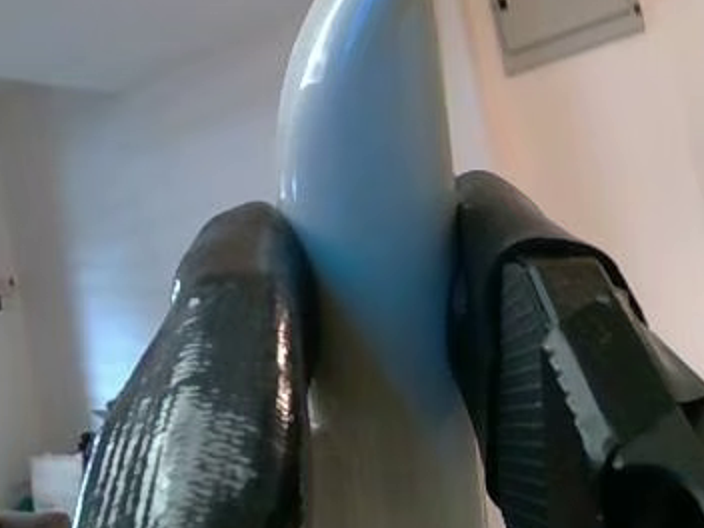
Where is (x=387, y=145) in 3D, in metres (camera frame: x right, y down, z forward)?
(0.004, -0.013, 0.087)

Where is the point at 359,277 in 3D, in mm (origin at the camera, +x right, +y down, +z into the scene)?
(1, 1, 88)

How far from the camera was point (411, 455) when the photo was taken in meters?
0.095

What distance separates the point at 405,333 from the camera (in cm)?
9.0

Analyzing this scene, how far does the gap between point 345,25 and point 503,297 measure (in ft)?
0.109

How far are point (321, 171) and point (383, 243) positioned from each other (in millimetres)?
10

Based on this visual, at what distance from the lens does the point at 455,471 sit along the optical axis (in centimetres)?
9.7

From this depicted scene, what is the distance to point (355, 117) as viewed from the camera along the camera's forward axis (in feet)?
0.283

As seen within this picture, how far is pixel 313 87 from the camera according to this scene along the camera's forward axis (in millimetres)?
88

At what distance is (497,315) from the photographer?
0.076 m

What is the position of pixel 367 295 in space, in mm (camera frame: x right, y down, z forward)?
(2, 3, 89)

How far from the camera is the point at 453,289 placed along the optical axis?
8.8 centimetres

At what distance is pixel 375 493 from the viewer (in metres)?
0.098

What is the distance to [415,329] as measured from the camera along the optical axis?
0.090 m
